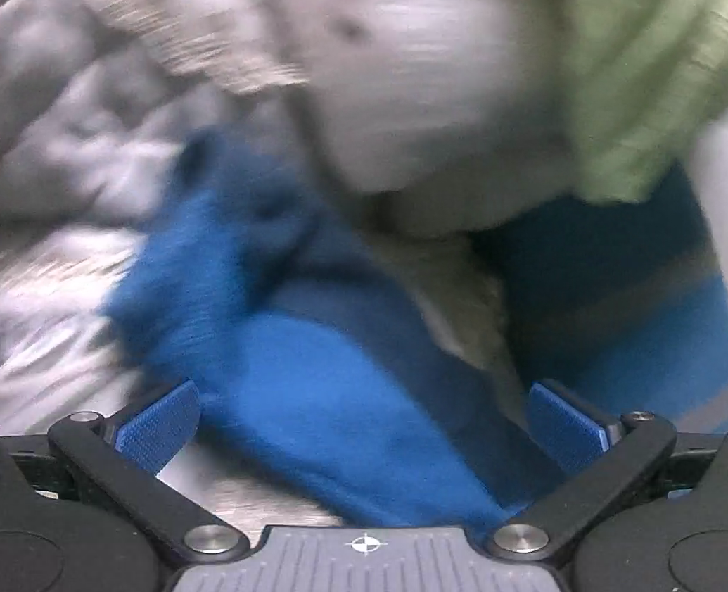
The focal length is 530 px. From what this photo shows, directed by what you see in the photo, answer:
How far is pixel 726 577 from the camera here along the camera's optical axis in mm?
46

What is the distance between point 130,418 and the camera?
0.101 m

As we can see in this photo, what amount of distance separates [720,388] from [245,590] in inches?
29.59

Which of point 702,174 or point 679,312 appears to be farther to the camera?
point 702,174

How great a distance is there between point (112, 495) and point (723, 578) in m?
0.087

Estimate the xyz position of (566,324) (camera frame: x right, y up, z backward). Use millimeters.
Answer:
(239, -35, -586)

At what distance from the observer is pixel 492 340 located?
0.588 metres

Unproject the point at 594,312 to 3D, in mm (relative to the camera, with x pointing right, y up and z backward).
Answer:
(274, -22, -580)

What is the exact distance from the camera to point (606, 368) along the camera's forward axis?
0.587 metres

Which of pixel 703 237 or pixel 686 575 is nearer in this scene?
pixel 686 575

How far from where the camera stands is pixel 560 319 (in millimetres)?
586

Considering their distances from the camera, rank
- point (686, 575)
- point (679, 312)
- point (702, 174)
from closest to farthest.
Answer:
point (686, 575), point (679, 312), point (702, 174)

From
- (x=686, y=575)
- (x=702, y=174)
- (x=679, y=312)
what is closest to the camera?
(x=686, y=575)

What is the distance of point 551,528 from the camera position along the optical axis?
64 mm

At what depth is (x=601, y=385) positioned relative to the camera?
1.936ft

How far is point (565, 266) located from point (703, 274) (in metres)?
0.215

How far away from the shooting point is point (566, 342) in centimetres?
59.0

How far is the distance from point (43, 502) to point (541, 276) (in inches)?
22.78

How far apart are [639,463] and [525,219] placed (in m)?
0.523

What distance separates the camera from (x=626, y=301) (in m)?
0.577

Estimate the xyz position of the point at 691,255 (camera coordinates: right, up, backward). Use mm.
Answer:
(424, 46, -582)

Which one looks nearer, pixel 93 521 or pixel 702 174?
pixel 93 521
